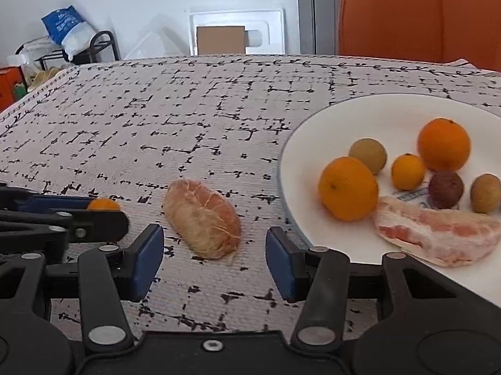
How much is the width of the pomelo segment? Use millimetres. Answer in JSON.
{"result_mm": 36}
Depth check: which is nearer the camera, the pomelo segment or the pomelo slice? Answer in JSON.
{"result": "pomelo slice"}
